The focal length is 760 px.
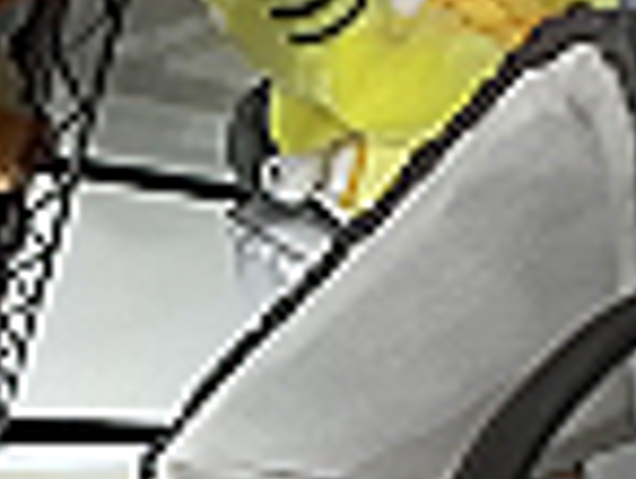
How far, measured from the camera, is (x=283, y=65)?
0.479 m

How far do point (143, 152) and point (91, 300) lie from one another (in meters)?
0.376

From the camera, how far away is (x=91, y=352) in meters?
1.334

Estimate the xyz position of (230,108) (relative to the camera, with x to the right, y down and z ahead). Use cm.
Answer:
(-10.0, -14.8, 88.6)

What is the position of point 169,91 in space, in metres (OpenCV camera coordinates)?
(-0.164, -0.162, 0.854)

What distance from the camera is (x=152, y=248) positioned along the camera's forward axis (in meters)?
1.078

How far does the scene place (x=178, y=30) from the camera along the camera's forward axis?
78.8 centimetres

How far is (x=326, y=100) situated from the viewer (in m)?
0.475

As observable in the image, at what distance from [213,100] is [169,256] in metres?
0.306

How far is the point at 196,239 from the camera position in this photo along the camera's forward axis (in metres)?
1.072

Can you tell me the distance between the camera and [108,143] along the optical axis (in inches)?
35.09

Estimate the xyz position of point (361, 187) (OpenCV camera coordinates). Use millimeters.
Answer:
(33, -39, 592)

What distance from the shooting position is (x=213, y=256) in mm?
1112

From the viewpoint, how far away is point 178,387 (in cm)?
148.3
